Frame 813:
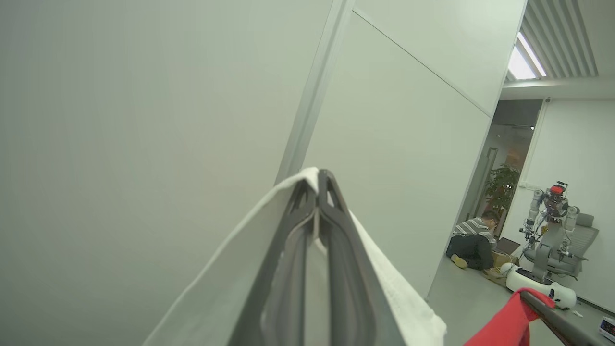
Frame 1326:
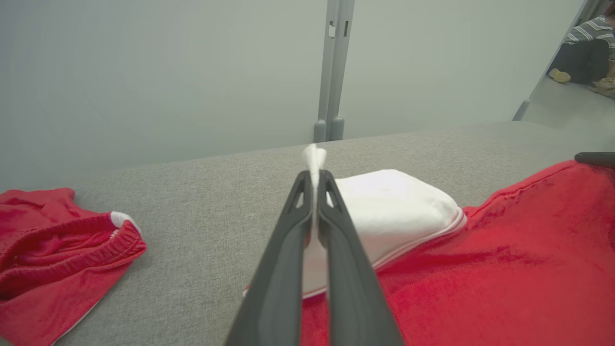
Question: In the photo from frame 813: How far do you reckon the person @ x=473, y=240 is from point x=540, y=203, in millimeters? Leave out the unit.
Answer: 721

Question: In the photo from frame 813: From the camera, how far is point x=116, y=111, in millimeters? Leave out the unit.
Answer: 402

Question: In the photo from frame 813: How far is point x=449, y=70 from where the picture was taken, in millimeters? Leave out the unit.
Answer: 809

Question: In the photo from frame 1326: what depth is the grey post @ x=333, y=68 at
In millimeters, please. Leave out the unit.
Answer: 573

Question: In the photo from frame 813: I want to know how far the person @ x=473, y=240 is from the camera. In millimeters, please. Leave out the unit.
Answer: 2505

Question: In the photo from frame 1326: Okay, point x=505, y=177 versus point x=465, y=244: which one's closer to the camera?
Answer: point x=465, y=244

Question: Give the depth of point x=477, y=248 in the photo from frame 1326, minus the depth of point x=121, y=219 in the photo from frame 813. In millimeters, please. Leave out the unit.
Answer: -255

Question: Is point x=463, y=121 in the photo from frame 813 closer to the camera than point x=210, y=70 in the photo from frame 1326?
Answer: no

